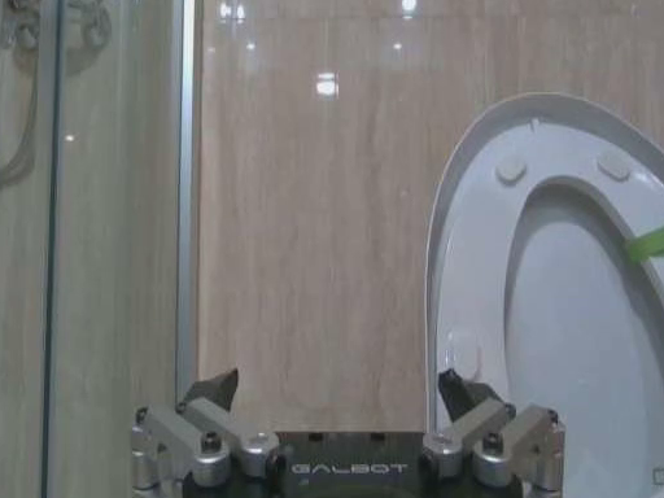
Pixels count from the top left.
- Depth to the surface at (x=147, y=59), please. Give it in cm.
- Approximately 72.8 centimetres.
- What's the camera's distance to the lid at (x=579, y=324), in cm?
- Approximately 55.6 centimetres.
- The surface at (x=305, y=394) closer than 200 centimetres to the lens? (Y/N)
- Y.
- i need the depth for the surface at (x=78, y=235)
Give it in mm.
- Approximately 510 millimetres.
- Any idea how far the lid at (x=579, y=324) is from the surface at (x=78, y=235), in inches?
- Approximately 25.3 inches.
